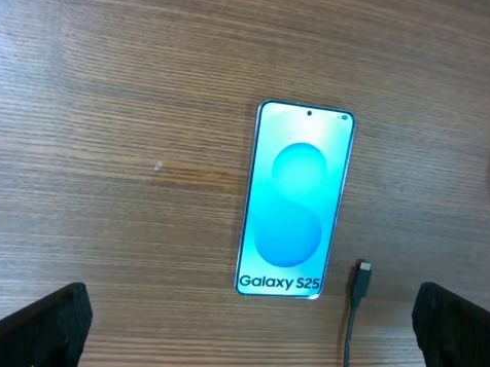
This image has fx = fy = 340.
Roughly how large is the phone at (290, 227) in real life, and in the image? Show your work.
Actual size ≈ 14.6 cm
Opposite edges: (281, 295), (308, 105)
Apparent size = √((308 - 281)² + (295 - 105)²) = 192 px
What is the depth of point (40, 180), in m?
0.218
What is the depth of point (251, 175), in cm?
23.6
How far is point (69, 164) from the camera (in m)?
0.219
